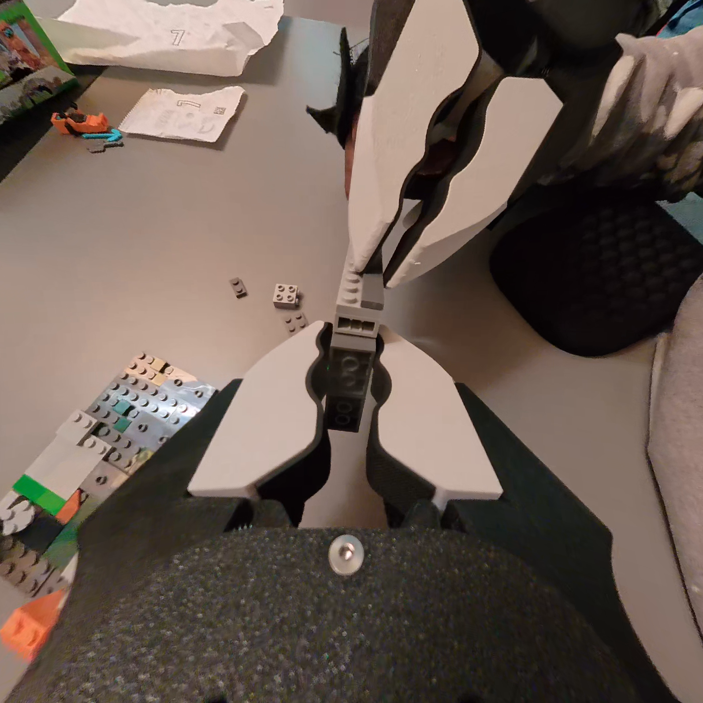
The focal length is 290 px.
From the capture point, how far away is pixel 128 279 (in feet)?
0.750

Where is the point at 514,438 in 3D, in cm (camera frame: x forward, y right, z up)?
(7.6, 4.2, -2.2)

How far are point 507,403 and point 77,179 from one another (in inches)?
16.14

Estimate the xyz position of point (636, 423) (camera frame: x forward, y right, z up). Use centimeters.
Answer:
(20.5, 19.8, -5.0)

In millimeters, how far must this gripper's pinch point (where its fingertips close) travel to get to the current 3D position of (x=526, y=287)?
164

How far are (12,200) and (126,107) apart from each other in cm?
15.1

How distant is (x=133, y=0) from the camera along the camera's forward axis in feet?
1.272

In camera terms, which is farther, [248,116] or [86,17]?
[86,17]

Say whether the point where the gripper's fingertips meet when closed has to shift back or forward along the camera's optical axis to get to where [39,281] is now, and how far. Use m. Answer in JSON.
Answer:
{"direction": "forward", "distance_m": 0.080}

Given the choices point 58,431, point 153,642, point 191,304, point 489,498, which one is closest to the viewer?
point 153,642

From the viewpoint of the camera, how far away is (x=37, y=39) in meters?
0.286

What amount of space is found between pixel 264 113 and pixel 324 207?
0.153 m

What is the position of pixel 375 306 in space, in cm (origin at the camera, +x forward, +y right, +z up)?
(10.1, 0.8, 1.6)

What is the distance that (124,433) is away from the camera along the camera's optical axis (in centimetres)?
17.8

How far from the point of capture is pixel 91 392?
193 mm

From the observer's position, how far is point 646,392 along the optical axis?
0.705ft

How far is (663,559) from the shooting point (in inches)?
6.79

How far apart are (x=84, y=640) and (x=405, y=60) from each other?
0.158 m

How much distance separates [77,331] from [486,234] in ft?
1.099

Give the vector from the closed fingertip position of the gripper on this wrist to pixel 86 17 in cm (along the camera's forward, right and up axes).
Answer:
(21.7, -32.3, 39.9)

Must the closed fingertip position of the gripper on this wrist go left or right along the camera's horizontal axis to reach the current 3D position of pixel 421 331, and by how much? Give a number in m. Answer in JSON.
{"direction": "right", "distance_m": 0.055}

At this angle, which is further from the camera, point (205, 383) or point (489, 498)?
point (205, 383)

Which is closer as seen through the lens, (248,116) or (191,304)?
(191,304)

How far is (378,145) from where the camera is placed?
100 millimetres

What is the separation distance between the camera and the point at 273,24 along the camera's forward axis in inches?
14.26

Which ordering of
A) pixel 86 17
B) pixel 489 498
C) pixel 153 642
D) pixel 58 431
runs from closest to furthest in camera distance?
pixel 153 642 < pixel 489 498 < pixel 58 431 < pixel 86 17

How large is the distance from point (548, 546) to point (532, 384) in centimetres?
18.4
